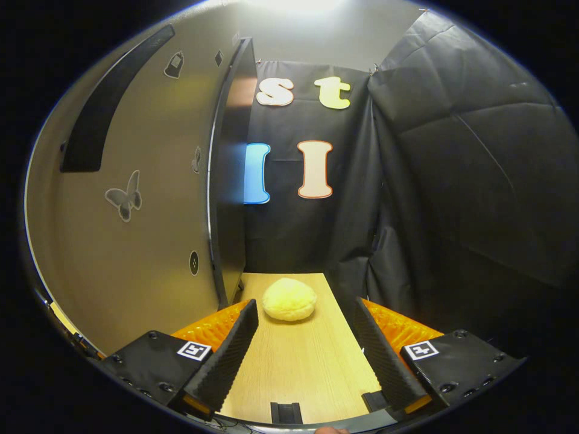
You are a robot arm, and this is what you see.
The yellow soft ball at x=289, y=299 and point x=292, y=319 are 3.2 inches apart.
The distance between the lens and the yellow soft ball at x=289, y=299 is 20.1 inches.
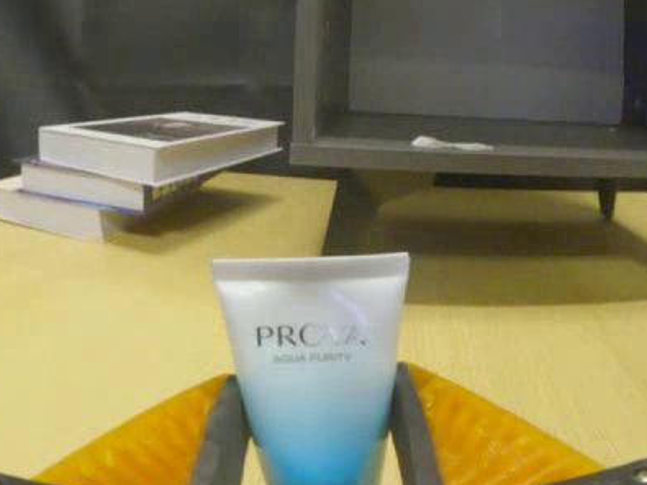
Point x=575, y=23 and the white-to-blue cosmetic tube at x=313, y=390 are 24.7 inches apart.
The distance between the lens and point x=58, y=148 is 19.4 inches.
